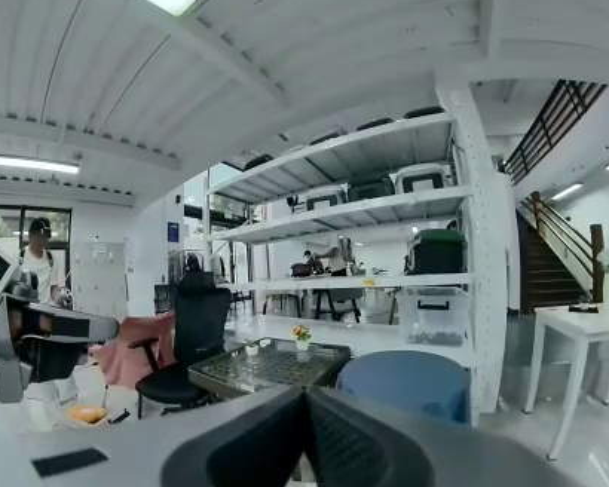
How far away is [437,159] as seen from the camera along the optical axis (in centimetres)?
150.9

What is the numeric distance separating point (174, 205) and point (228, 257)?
2.00m

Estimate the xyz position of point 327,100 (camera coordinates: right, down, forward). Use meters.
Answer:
(0.210, -1.360, 1.966)

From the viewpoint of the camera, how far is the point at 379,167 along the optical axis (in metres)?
1.67

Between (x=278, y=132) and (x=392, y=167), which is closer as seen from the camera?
(x=392, y=167)

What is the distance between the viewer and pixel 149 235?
416.8cm

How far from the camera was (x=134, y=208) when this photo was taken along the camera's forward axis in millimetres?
3983

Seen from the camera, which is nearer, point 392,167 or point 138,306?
point 392,167

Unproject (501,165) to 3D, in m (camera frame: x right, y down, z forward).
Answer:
(5.558, -2.416, 5.085)

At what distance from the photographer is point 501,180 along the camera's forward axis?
2786 mm

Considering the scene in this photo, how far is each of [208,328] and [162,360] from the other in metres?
0.50

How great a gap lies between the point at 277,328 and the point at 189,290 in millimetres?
765

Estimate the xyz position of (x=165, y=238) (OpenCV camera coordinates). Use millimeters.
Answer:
(-3065, -181, 4527)

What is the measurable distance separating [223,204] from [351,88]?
5426mm

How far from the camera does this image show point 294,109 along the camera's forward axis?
2.10m

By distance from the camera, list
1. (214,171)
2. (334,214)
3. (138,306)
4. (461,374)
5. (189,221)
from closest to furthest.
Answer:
(461,374), (334,214), (138,306), (189,221), (214,171)

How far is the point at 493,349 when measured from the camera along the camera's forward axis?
1.07 m

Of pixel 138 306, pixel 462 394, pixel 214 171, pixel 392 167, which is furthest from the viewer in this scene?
pixel 214 171

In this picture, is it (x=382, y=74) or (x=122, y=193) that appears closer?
(x=382, y=74)

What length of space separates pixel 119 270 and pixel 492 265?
496.5 centimetres

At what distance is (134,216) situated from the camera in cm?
396.4

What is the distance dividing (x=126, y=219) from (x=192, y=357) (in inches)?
150.73

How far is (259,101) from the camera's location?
2.22 m
